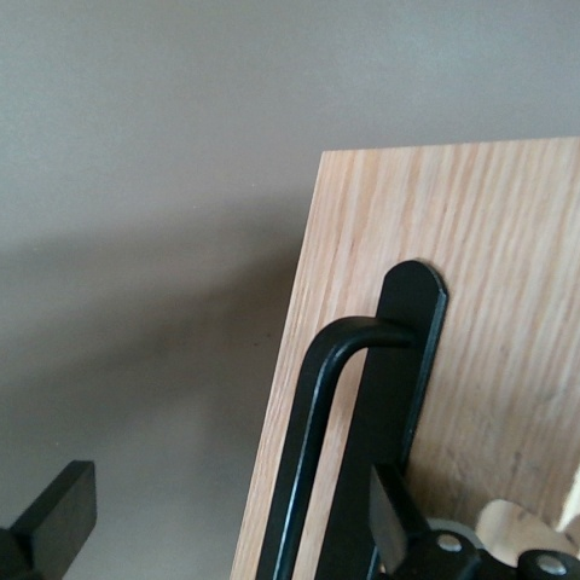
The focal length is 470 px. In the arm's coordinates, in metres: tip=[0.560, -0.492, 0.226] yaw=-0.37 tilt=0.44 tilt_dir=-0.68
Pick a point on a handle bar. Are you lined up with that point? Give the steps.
Handle bar: at (308, 434)
Going straight down, the gripper lands at: (126, 286)
Error right in the picture ≈ 0.021 m
Error up in the picture ≈ 0.008 m, after correcting for the viewing angle (in raw pixels, the point is below the landing spot)
Picture right, in the arm's axes = (cos(yaw), sin(yaw)) = (cos(-0.37), sin(-0.37)) = (0.932, -0.362)
Picture up, in the arm's axes = (-sin(yaw), cos(yaw)) = (0.362, 0.932)
Move = error right * picture right + error up * picture up = 0.021 * (0.932, -0.362) + 0.008 * (0.362, 0.932) = (0.022, 0.000) m
New position = tip + move = (0.560, -0.492) + (0.022, 0.000) = (0.582, -0.492) m
Distance to move = sqrt(0.022^2 + 0.000^2) = 0.022 m
Lined up (within 0.02 m)? 0.022 >= 0.02, so no
